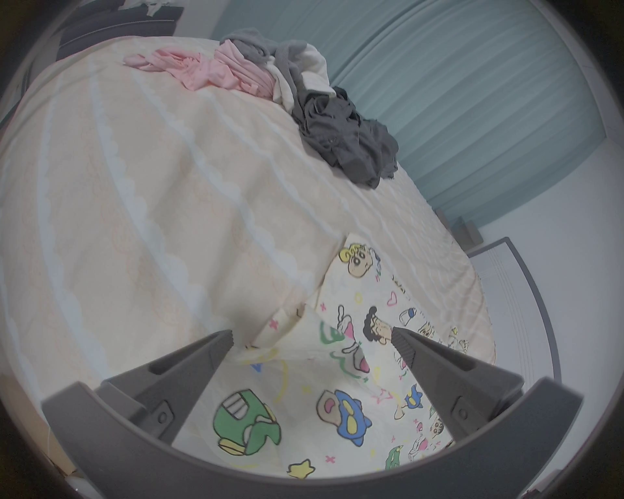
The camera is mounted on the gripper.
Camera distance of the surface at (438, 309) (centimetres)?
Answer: approx. 34.3 centimetres
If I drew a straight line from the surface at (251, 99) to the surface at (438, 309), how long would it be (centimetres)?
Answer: approx. 61.5 centimetres
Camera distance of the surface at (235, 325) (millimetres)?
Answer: approx. 106 millimetres
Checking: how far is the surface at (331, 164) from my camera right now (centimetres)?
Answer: approx. 28.8 centimetres
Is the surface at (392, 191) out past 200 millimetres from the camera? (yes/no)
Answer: yes
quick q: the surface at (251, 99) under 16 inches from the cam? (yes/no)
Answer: yes
